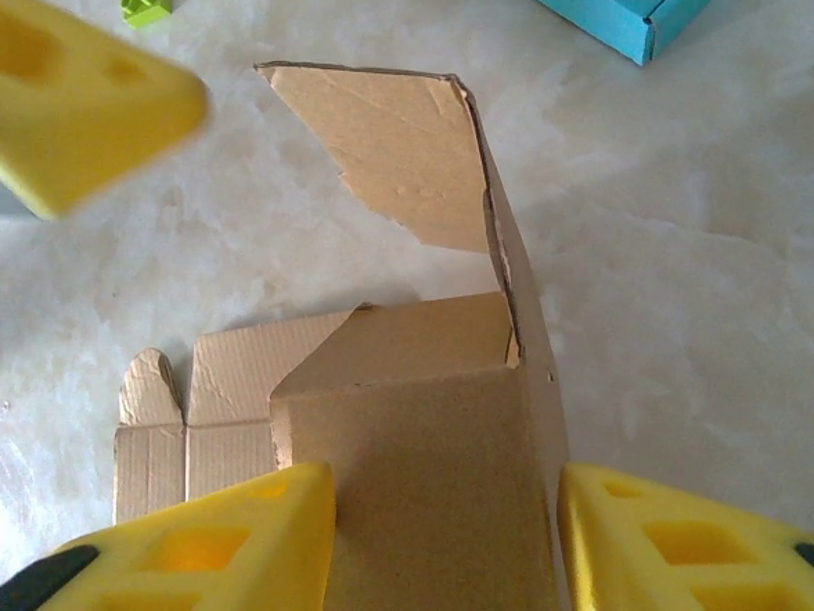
gripper needs to avoid the small green brick at [146, 2] — move left or right?
right

If you use the brown cardboard box at [425, 399] as a reference, is the small green brick at [146, 2] on the left or the right in the photo?
left

is the small green brick at [146, 2] down or up from the brown cardboard box at [425, 399] in the photo? one word answer
up

Seen from the camera, does the small green brick at [146, 2] have to move closer or farther to get over to the brown cardboard box at [425, 399]?
closer

